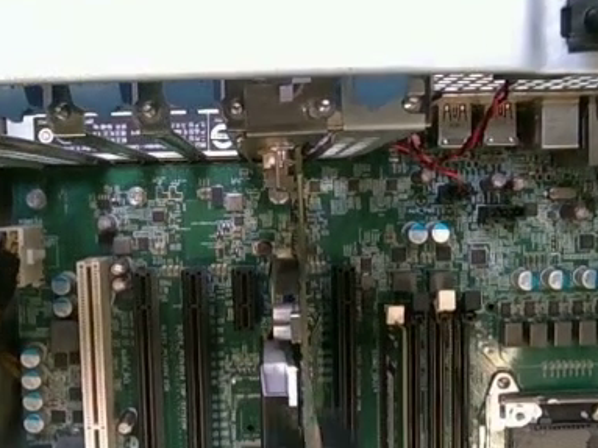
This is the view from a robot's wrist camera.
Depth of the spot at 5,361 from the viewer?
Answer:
Approximately 24.3 cm.
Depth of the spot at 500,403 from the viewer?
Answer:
Approximately 26.2 cm.
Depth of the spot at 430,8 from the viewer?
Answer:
Approximately 10.4 cm.
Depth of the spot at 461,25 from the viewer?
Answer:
Approximately 10.5 cm.
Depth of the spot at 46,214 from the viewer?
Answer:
Approximately 24.9 cm.
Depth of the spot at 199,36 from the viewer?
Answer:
Approximately 10.1 cm.
